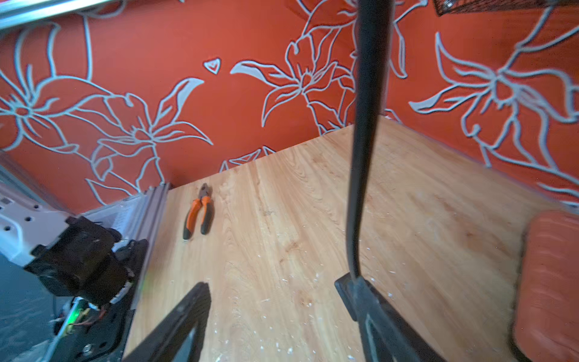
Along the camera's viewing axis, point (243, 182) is 56.9cm out.
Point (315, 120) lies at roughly 71.0cm from the camera.
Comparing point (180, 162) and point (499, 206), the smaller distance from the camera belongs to point (499, 206).
